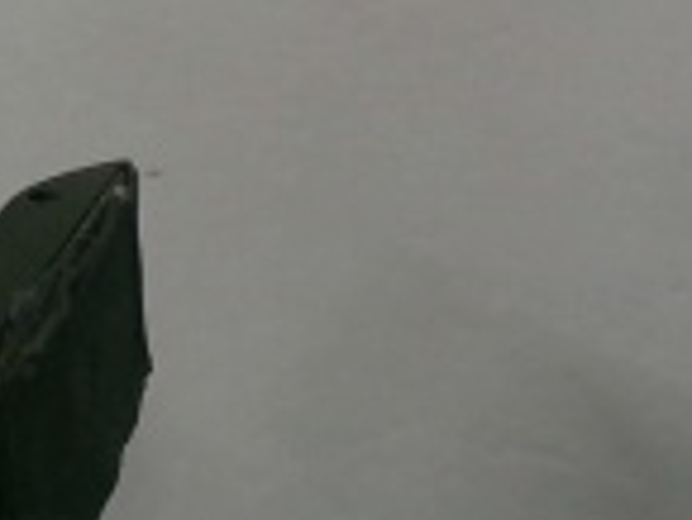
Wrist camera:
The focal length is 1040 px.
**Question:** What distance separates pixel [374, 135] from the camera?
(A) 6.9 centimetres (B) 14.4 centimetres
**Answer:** (B)

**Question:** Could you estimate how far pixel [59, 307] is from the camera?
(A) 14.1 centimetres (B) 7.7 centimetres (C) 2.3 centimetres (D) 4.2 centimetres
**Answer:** (B)

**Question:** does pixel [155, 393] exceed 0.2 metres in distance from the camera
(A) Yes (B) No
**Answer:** (B)

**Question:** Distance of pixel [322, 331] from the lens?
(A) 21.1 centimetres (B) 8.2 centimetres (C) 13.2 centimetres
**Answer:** (C)

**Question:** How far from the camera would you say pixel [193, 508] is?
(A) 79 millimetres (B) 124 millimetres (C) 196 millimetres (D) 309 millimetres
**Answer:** (B)

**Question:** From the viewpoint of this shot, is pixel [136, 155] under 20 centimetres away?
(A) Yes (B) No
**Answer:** (A)

